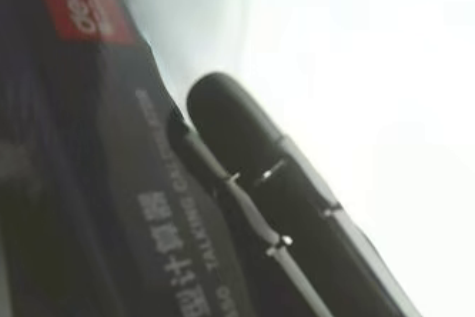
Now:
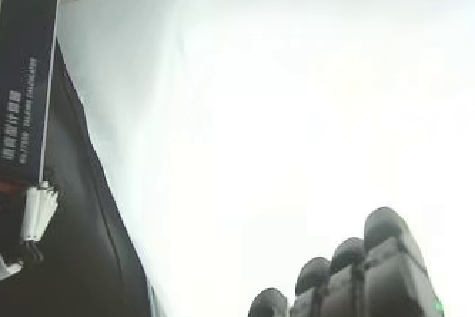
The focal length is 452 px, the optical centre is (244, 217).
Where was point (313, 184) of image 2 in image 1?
[465, 103]
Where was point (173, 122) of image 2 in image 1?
[256, 47]
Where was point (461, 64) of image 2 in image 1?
out of view
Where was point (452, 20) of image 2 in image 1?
out of view
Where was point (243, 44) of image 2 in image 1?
out of view
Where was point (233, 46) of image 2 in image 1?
out of view
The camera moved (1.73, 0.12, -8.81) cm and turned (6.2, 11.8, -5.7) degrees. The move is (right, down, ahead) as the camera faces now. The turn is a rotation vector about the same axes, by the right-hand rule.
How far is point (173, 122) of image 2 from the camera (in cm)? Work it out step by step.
In image 1: (256, 47)
Lens distortion: small
With the camera's turn undone = (256, 47) rotated by (-6.2, -11.8, 5.7) degrees = (178, 97)
Disparity in y = 97 − 122 = -25 px
Pixels from centre = 97 − 217 = -120 px
Depth = (focal length × move down − pixels from centre × move ahead) / disparity = (452 × 0.12 − (-120) × (-8.81)) / (-25) = (54.24 − 1057.2) / (-25) = -1002.96 / (-25) = 40.1 cm
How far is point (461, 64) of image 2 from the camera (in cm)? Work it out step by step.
In image 1: out of view, so can't triangulate
Depth by eye ≈ 26.7 cm
